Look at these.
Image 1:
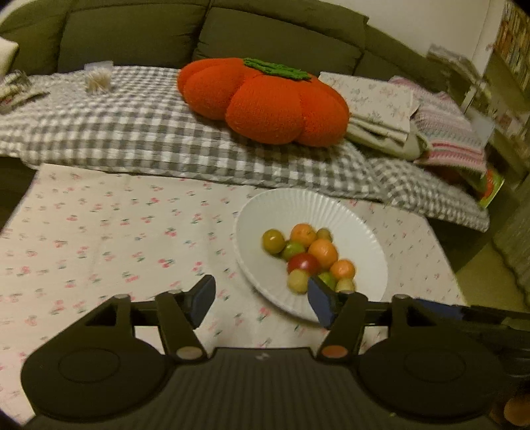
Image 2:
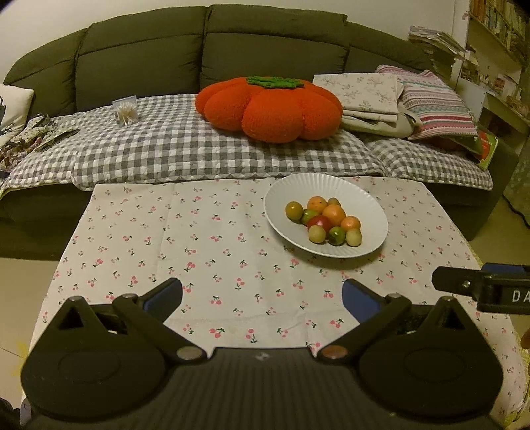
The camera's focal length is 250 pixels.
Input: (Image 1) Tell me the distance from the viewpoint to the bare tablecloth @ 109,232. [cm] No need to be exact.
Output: approximately 28 centimeters
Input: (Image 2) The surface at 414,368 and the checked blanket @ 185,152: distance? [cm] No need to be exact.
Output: approximately 51 centimeters
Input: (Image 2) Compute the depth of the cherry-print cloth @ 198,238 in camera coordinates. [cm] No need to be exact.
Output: approximately 38 centimeters
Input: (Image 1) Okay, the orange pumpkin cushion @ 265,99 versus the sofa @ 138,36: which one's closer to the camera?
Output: the orange pumpkin cushion
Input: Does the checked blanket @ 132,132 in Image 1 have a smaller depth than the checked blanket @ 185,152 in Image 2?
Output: yes
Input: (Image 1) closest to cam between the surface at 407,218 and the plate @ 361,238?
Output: the plate @ 361,238
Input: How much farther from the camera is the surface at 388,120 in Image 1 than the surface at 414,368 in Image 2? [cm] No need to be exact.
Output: 50 centimeters
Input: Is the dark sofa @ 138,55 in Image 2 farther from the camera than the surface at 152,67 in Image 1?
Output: yes
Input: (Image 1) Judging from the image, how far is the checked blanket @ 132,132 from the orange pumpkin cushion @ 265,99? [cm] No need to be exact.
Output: approximately 22 centimeters
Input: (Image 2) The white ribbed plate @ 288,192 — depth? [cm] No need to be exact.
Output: approximately 44 centimeters
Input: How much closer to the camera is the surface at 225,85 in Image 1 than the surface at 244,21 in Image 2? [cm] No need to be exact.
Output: 38 centimeters
